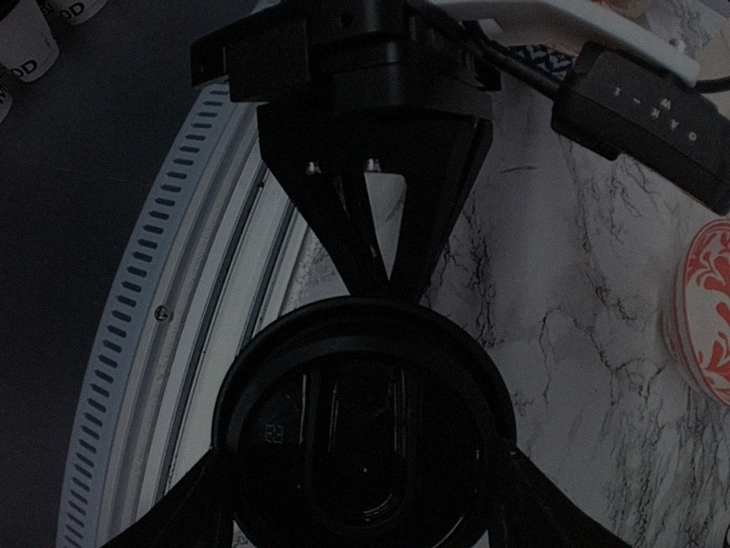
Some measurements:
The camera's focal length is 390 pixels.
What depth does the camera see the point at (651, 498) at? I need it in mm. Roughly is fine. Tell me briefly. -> Roughly 177mm.
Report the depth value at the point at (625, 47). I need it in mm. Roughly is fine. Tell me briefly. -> Roughly 67mm from the viewpoint.
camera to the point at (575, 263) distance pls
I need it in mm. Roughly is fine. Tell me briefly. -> 224mm from the camera.
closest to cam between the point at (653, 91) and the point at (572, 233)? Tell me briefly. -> The point at (653, 91), it seems.
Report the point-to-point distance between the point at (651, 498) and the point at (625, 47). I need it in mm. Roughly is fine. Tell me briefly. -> Just about 265mm.
